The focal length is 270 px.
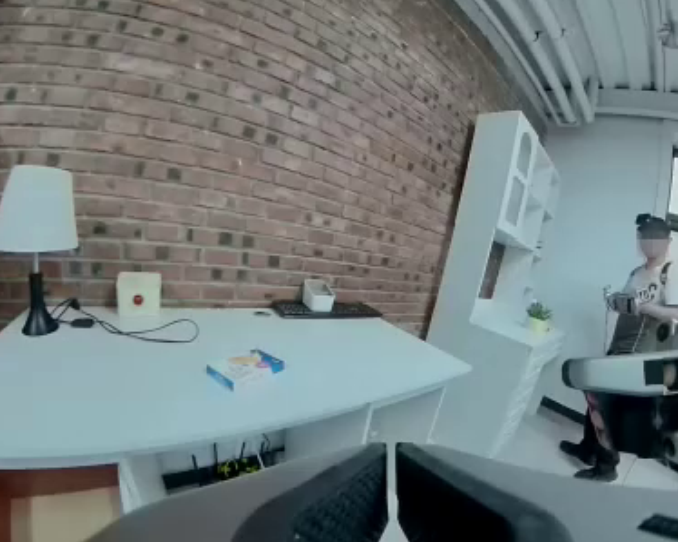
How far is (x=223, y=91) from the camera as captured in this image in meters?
0.794

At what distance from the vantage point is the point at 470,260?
133.1 cm

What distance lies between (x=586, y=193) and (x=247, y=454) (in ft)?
9.364

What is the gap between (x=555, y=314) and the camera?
5.830ft

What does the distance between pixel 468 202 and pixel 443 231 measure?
21.6 cm

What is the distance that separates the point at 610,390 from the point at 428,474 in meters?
0.179

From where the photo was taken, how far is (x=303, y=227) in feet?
3.427

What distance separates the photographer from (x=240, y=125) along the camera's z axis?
84.7cm

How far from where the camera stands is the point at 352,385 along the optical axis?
0.548 metres

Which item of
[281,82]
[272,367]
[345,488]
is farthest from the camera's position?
[281,82]

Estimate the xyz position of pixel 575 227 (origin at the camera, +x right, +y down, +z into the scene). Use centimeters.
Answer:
(188.2, -42.1, 173.7)

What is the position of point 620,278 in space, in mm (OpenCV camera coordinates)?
(2088, -21, 1420)

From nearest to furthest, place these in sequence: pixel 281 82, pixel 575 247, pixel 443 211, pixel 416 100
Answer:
pixel 281 82 → pixel 416 100 → pixel 443 211 → pixel 575 247

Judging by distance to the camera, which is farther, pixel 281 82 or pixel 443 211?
pixel 443 211

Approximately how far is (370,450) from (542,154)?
2.008 m

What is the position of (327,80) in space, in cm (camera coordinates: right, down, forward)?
(-6.4, -71.8, 95.7)

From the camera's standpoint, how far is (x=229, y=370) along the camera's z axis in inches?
19.47

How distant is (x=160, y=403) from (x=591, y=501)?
1.704ft

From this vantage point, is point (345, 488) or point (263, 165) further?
point (263, 165)

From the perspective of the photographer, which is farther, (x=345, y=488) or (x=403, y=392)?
(x=403, y=392)

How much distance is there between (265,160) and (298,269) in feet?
1.333

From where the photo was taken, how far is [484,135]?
4.355 ft

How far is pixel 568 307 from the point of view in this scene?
1.706 meters
